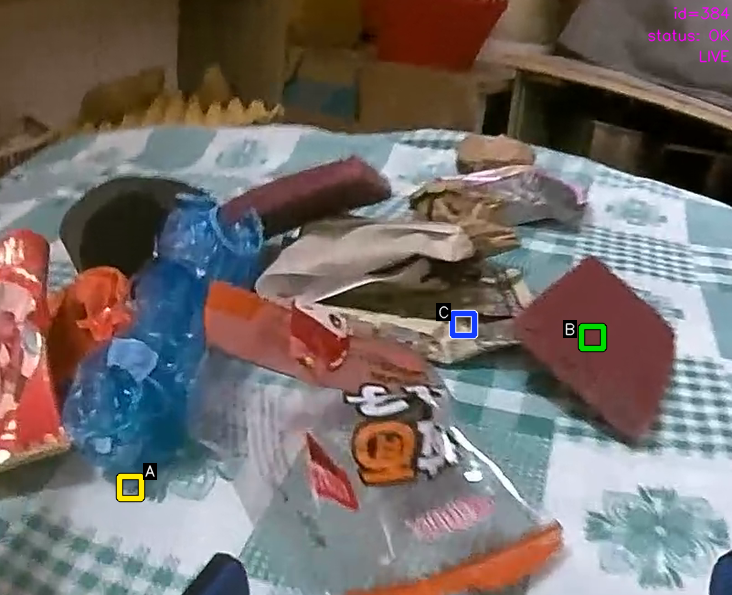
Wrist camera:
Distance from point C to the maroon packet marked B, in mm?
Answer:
~55 millimetres
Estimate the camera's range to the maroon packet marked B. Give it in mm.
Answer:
~208 millimetres
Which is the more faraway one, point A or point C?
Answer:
point C
